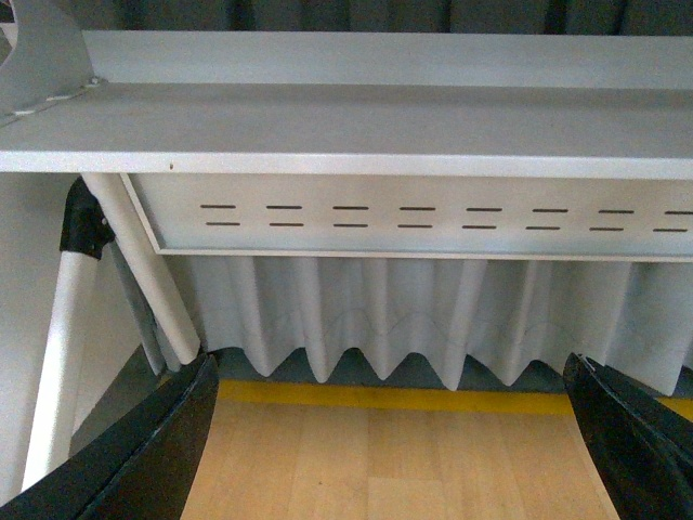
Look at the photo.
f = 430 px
Looking at the spot at pixel (x=685, y=226) and the spot at pixel (x=404, y=418), the one further back is the spot at pixel (x=404, y=418).
From the viewpoint of this photo, the spot at pixel (x=537, y=88) is 53.9 cm away.
Going straight from the spot at pixel (x=199, y=270) to the spot at pixel (x=404, y=418) covers 43.1 cm.
The segment joining the spot at pixel (x=537, y=88) and the spot at pixel (x=465, y=210) has a length of 17.7 cm.
The distance from the camera to the spot at pixel (x=663, y=345) is 67.2 cm.
Judging by eye, the spot at pixel (x=465, y=210) is 55.0 cm from the camera.
The spot at pixel (x=199, y=270) sits 72.9 cm from the camera.
